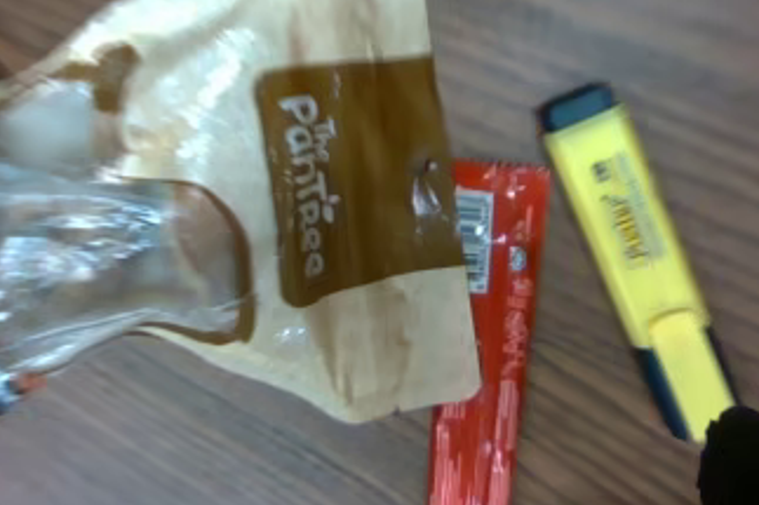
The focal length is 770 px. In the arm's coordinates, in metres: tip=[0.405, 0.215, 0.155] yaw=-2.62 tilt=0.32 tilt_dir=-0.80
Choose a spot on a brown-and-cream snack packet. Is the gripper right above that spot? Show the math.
Brown-and-cream snack packet: pixel (250, 64)
Going straight down, the gripper lands at: (380, 224)
Error right in the image ~ -0.038 m
Error up in the image ~ 0.048 m
Image right, in the arm's axes = (cos(yaw), sin(yaw)) = (cos(-2.62), sin(-2.62)) = (-0.867, -0.498)
Image up, in the arm's axes = (-sin(yaw), cos(yaw)) = (0.498, -0.867)
Move = error right * image right + error up * image up = -0.038 * (-0.867, -0.498) + 0.048 * (0.498, -0.867) = (0.057, -0.023) m
Goal = tip + move = (0.405, 0.215) + (0.057, -0.023) = (0.462, 0.192) m
Length of the move = sqrt(0.057**2 + (-0.023)**2) = 0.061 m
Lined up (within 0.02 m)? 0.061 >= 0.02, so no
